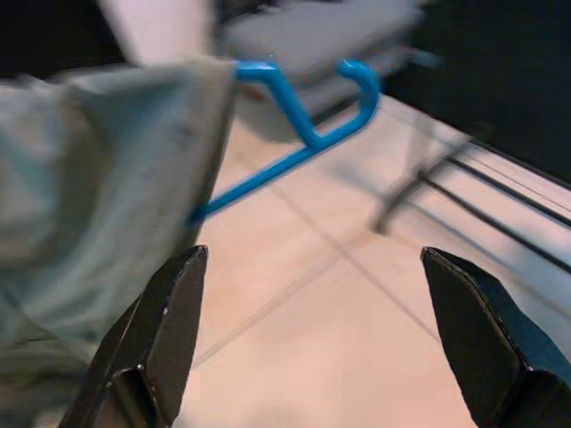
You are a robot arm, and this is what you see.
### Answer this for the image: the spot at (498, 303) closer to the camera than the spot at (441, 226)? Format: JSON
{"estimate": true}

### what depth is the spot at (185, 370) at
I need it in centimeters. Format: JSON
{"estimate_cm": 8.4}

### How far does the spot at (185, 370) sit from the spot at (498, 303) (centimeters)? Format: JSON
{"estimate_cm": 7.2}

